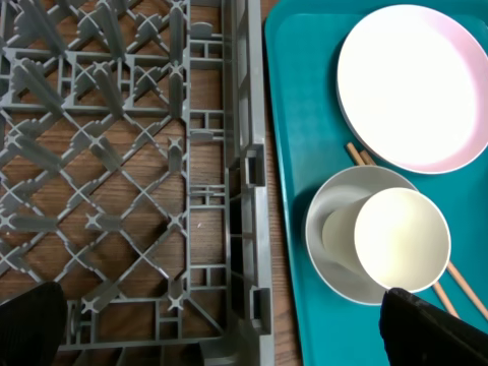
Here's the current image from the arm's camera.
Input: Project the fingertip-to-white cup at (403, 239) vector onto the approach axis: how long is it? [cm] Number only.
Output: 13.5
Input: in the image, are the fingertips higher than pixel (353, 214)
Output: No
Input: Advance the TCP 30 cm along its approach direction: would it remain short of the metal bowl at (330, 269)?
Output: No
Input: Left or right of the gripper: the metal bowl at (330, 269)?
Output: right
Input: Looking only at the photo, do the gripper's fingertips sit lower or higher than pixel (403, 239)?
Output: Lower
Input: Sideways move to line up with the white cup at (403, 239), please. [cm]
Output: right by 13.6
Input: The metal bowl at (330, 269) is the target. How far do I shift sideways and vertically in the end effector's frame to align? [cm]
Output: right by 10.2 and down by 14.0
